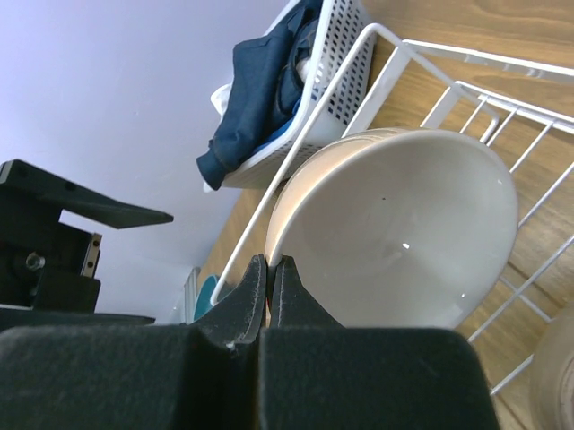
Please compare the white bowl at pixel x=404, y=233 and the rack at pixel x=392, y=73 and say which is nearer to the camera. Answer: the white bowl
What's the camera depth reading for the spot at pixel x=556, y=84 (cm)? Roughly is fine. Answer: 25 centimeters
I'm wondering how far the rack at pixel x=392, y=73 is from the white bowl at pixel x=404, y=233. Measure in cm. Roughly is fine. Answer: 12 centimeters
Of the spot at pixel x=134, y=162 and the spot at pixel x=268, y=107, which lies nearer to the camera? Answer: the spot at pixel x=268, y=107
How far away does the spot at pixel x=50, y=102 sit from the point where this was shot (cm)? Roughly is fine. Answer: 65 centimeters
the depth at the spot at pixel x=504, y=22 (cm)? Roughly is fine. Answer: 30 centimeters
the spot at pixel x=425, y=281 further than 10 centimeters from cam
Write 1 for yes and 0 for no. Answer: 1
